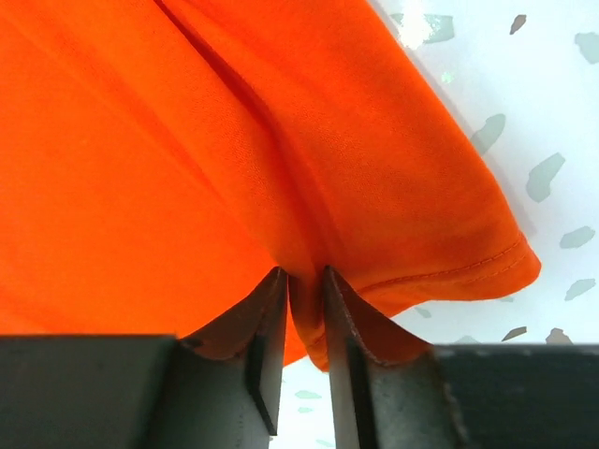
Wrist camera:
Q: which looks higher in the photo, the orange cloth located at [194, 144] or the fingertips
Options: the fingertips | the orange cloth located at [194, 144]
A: the orange cloth located at [194, 144]
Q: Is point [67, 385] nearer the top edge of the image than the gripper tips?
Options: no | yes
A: no
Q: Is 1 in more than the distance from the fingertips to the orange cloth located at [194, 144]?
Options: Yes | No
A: No
